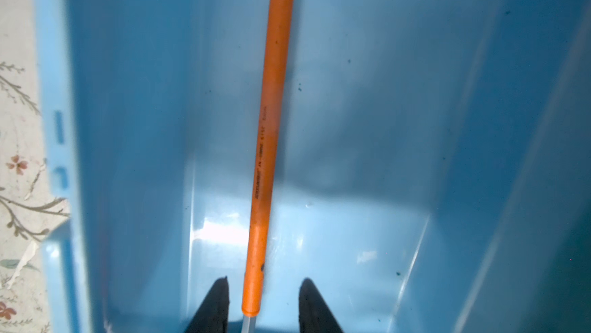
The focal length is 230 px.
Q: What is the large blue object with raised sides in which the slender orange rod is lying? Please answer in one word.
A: Container
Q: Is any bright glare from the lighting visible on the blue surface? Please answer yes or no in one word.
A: Yes
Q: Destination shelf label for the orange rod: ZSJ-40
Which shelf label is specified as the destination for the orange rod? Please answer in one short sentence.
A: The specified destination shelf label is ZSJ-40.
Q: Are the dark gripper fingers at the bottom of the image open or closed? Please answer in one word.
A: Open
Q: How far are the gripper fingertips from the spot at pixel column 269, row 139?
A: 0.063m
